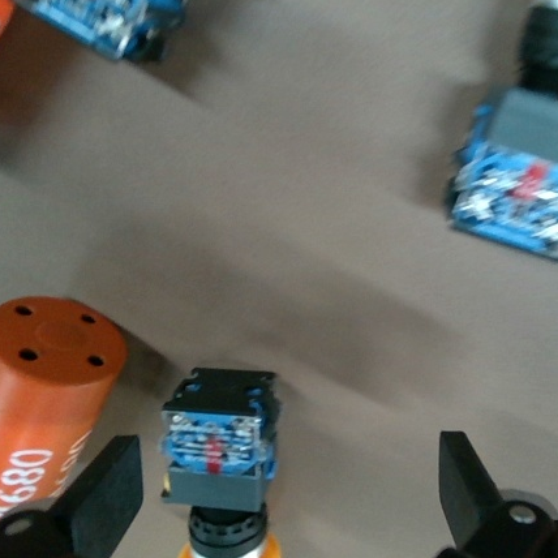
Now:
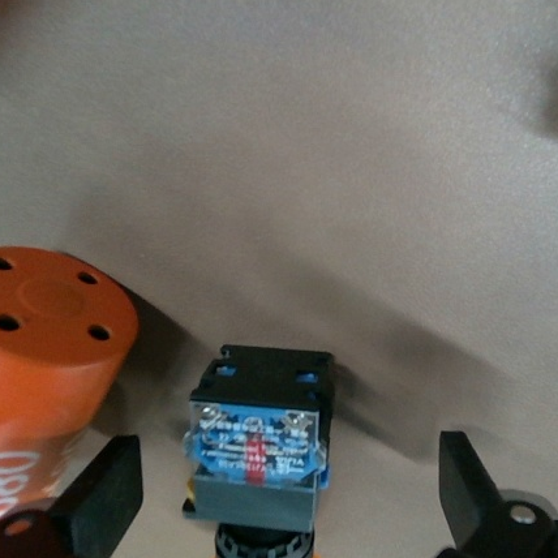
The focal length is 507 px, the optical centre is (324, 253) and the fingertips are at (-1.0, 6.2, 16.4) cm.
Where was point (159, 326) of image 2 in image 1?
[144, 352]
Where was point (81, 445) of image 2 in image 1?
[84, 446]
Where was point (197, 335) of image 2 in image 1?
[173, 359]
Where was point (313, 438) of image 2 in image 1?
[255, 437]
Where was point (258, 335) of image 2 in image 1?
[220, 359]
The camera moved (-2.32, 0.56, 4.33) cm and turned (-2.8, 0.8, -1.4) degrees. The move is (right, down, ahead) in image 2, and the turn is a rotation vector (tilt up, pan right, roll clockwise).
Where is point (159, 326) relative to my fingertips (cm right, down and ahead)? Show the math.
In image 1: (144, 352)
Lens distortion: small
With the camera's turn undone = (144, 352) rotated by (2.8, -0.8, 1.4) degrees = (135, 322)
Shift in x = 135 - 159 = -24 px
Pixels from centre = 135 - 324 = -189 px
Depth = (focal length * move right - pixels from centre * move ahead) / shift = (507 * (-2.32) - (-189) * 4.33) / (-24) = (-1176.24 - (-818.37)) / (-24) = -357.87 / (-24) = 14.9 cm
Right of the camera = (x - centre x) * depth / focal length = (159 - 324) * 14.9 / 507 = -4.8 cm
Down from the camera = (y - centre y) * depth / focal length = (326 - 253) * 14.9 / 507 = 2.1 cm
From the fingertips = (right, down, depth) - fingertips = (-4.8, 2.1, 14.9) - (-1.0, 6.2, 16.4) = (-3.8, -4.1, -1.5) cm
Would the fingertips close on that exact spot? no
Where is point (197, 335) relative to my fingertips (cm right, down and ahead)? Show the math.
In image 1: (173, 359)
Lens distortion: small
With the camera's turn undone = (173, 359) rotated by (2.8, -0.8, 1.4) degrees = (164, 330)
Shift in x = 164 - 197 = -33 px
Pixels from centre = 164 - 324 = -160 px
Depth = (focal length * move right - pixels from centre * move ahead) / shift = (507 * (-2.32) - (-160) * 4.33) / (-33) = (-1176.24 - (-692.8)) / (-33) = -483.44 / (-33) = 14.6 cm
Right of the camera = (x - centre x) * depth / focal length = (197 - 324) * 14.6 / 507 = -3.7 cm
Down from the camera = (y - centre y) * depth / focal length = (335 - 253) * 14.6 / 507 = 2.4 cm
From the fingertips = (right, down, depth) - fingertips = (-3.7, 2.4, 14.6) - (-1.0, 6.2, 16.4) = (-2.7, -3.8, -1.8) cm
Would the fingertips close on that exact spot? no
